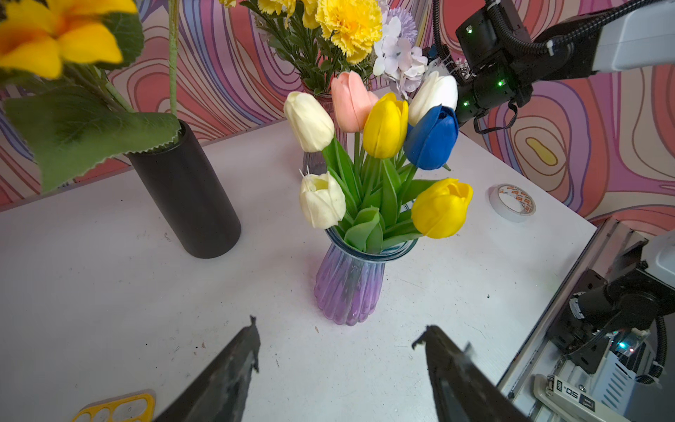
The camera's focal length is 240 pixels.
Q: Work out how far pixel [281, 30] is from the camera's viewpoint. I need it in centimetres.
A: 32.5
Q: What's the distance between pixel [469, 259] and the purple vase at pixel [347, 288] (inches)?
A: 11.9
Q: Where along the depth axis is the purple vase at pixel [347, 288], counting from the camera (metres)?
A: 0.296
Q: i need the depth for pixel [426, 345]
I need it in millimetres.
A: 94
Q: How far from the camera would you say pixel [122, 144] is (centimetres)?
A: 12.5
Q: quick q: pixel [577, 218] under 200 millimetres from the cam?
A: No.
